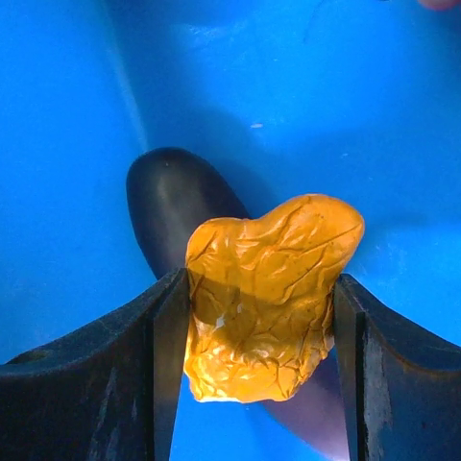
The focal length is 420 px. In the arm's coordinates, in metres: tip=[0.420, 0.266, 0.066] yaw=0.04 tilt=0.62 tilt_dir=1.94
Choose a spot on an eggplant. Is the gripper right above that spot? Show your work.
Eggplant: at (181, 194)
Spot straight below the gripper: (264, 280)
Gap right in the picture ≈ -0.036 m
Gap up in the picture ≈ 0.027 m
Picture right, in the arm's axes = (cos(yaw), sin(yaw)) = (cos(0.04), sin(0.04)) = (0.999, 0.040)
Picture up, in the arm's axes = (-sin(yaw), cos(yaw)) = (-0.040, 0.999)
Move = gap right * picture right + gap up * picture up = -0.036 * (0.999, 0.040) + 0.027 * (-0.040, 0.999) = (-0.037, 0.026) m
Goal = tip + move = (0.420, 0.266) + (-0.037, 0.026) = (0.383, 0.292) m
Length of the move = sqrt((-0.037)^2 + 0.026^2) = 0.045 m
Lined up (within 0.02 m)? 0.045 >= 0.02, so no
